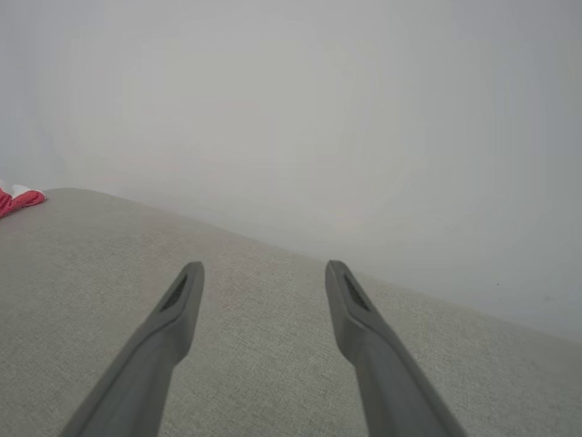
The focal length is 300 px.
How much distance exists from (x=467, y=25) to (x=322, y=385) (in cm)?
40.4

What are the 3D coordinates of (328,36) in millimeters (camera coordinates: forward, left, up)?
(398, -49, 238)

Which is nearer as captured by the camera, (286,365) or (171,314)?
(171,314)

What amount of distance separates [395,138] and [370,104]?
0.188 feet

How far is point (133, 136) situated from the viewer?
0.595 metres

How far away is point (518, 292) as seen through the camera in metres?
0.463

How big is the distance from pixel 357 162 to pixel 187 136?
1.014 feet

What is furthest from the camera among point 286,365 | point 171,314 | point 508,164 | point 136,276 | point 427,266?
point 427,266

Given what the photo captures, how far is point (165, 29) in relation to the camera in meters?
0.467

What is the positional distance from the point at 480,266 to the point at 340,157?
257 millimetres

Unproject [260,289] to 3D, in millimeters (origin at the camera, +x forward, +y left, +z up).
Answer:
(331, 33, -79)

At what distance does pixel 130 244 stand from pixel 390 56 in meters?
0.411

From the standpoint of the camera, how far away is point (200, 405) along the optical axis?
0.702 feet

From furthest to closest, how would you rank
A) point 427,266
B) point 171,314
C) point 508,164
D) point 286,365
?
1. point 427,266
2. point 508,164
3. point 286,365
4. point 171,314

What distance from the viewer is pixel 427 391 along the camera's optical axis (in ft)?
0.209

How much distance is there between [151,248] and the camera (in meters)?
0.375

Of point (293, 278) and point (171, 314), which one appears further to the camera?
point (293, 278)

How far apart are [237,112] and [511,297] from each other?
503 millimetres

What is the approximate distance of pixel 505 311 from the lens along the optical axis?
0.482 metres

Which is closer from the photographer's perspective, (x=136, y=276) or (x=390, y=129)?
(x=136, y=276)

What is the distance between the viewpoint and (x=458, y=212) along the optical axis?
0.444m

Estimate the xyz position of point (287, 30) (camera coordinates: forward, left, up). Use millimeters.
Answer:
(410, 5, 257)

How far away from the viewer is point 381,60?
0.392 meters
